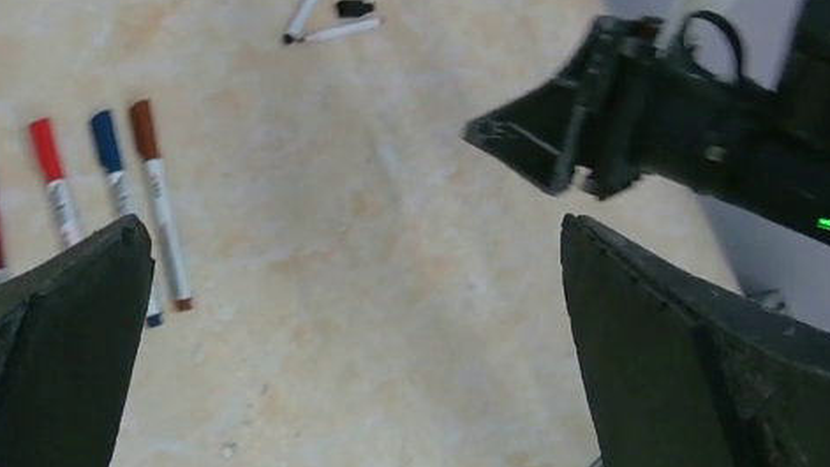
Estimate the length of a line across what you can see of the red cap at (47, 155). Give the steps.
True size: about 3.8 cm
Edge pixels: (39, 121), (54, 181)
Size in the image = sqrt((54 - 39)^2 + (181 - 121)^2) = 62 px
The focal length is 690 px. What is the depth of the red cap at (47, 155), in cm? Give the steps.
Depth = focal length * true size / size in the image = 690 * 3.8 / 62 = 42.3 cm
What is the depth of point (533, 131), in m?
0.391
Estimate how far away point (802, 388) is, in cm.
6.7
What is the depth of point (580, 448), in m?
0.569
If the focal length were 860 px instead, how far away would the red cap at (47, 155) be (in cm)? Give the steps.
Depth = focal length * true size / size in the image = 860 * 3.8 / 62 = 52.7 cm
